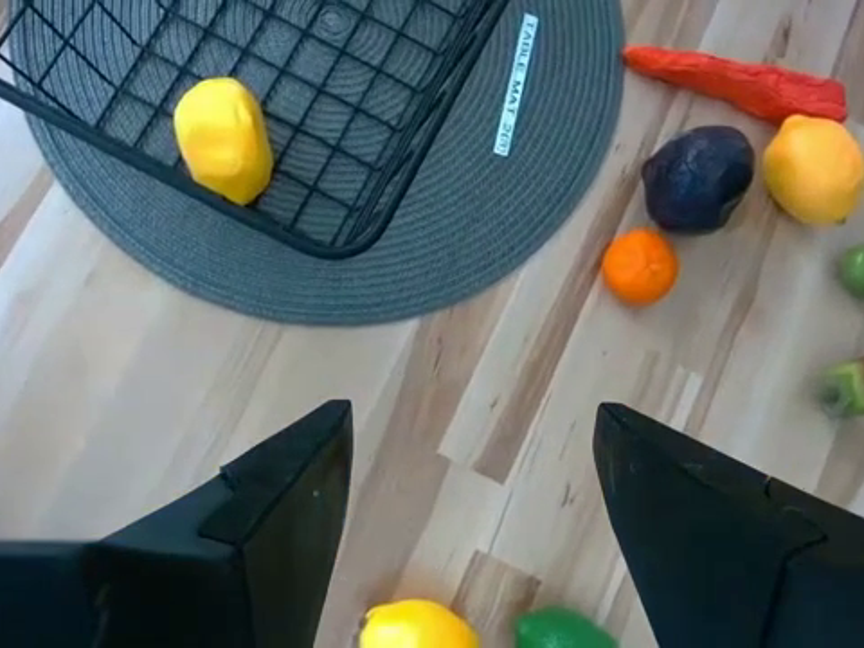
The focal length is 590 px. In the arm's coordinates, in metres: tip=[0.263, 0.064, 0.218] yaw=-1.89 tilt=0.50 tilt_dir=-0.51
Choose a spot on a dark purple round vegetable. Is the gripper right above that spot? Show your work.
Dark purple round vegetable: at (699, 171)
Where the gripper would land: (410, 419)
Error right in the image ≈ 0.154 m
Error up in the image ≈ 0.134 m
Image right, in the arm's axes = (cos(yaw), sin(yaw)) = (cos(-1.89), sin(-1.89)) = (-0.314, -0.949)
Image up, in the arm's axes = (-sin(yaw), cos(yaw)) = (0.949, -0.314)
Move = error right × image right + error up × image up = 0.154 × (-0.314, -0.949) + 0.134 × (0.949, -0.314) = (0.079, -0.188) m
Goal = tip + move = (0.263, 0.064) + (0.079, -0.188) = (0.342, -0.124) m
Distance to move = √(0.079² + (-0.188)²) = 0.204 m
Lined up (within 0.02 m)? 0.204 ≥ 0.02, so no
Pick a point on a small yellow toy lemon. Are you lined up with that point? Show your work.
Small yellow toy lemon: at (814, 155)
Where the gripper would land: (410, 419)
Error right in the image ≈ 0.235 m
Error up in the image ≈ 0.153 m
Image right, in the arm's axes = (cos(yaw), sin(yaw)) = (cos(-1.89), sin(-1.89)) = (-0.314, -0.949)
Image up, in the arm's axes = (-sin(yaw), cos(yaw)) = (0.949, -0.314)
Move = error right × image right + error up × image up = 0.235 × (-0.314, -0.949) + 0.153 × (0.949, -0.314) = (0.071, -0.271) m
Goal = tip + move = (0.263, 0.064) + (0.071, -0.271) = (0.334, -0.207) m
Distance to move = √(0.071² + (-0.271)²) = 0.280 m
Lined up (within 0.02 m)? 0.280 ≥ 0.02, so no
